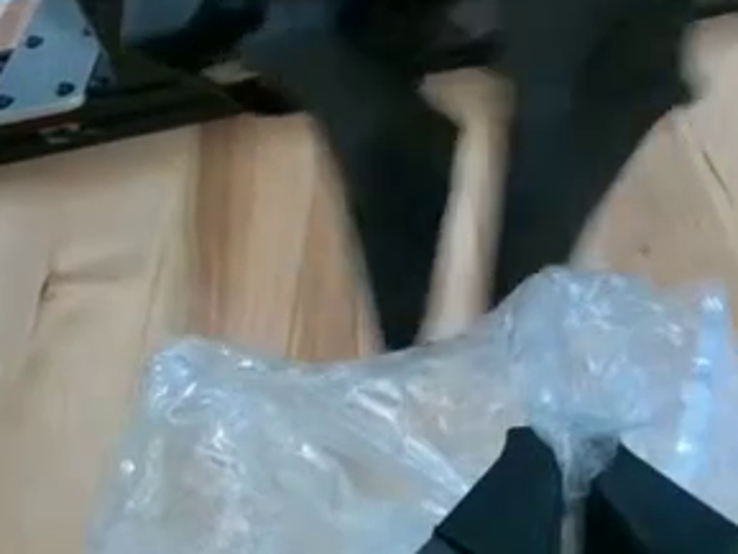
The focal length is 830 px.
What's the distance from my viewpoint to point x=131, y=39? No need to be exact.
Answer:
22 centimeters
Tell me the distance from the viewpoint to point x=557, y=519. No need to be exact.
Answer:
8 centimeters
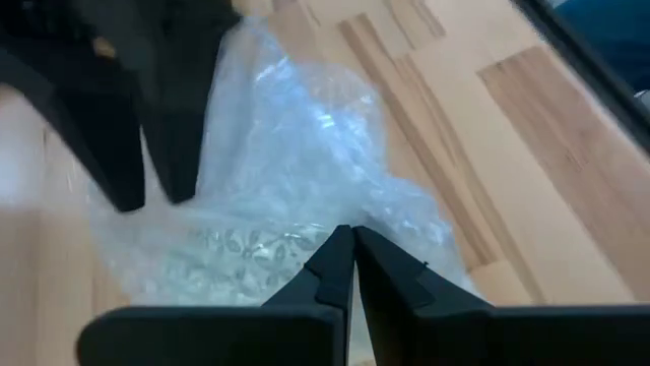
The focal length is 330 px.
What's the distance from my viewpoint to point x=19, y=72? No need to be exact.
Answer:
12 centimeters
Tell me the distance from the viewpoint to point x=563, y=23. No need to be exact.
Answer:
22 centimeters
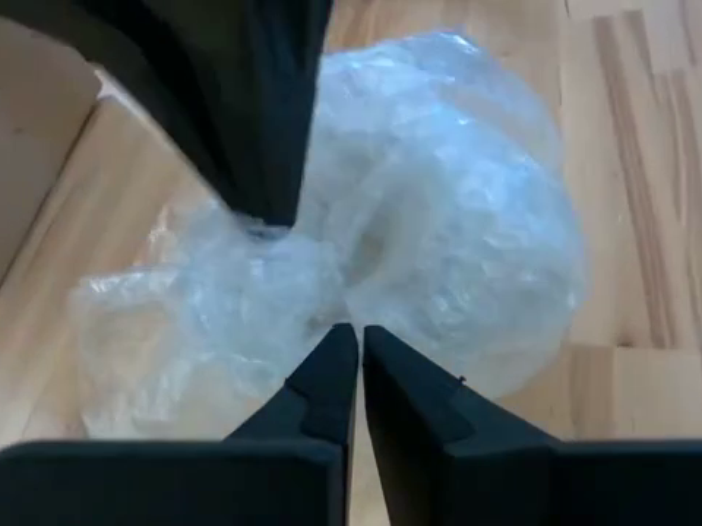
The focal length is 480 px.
What's the distance from my viewpoint to point x=590, y=433? No need to be exact.
Answer:
18 centimeters
Tell me the distance from the viewpoint to point x=380, y=376. No need to be exact.
Answer:
8 centimeters
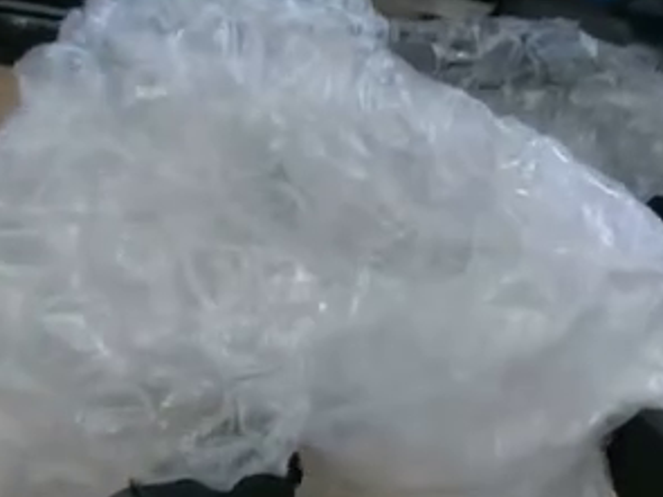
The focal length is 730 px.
What's the distance from my viewpoint to point x=495, y=426? No need to be exact.
Answer:
10 centimeters
Tell me the distance from the viewpoint to point x=286, y=331. No need to be exact.
Answer:
10 centimeters
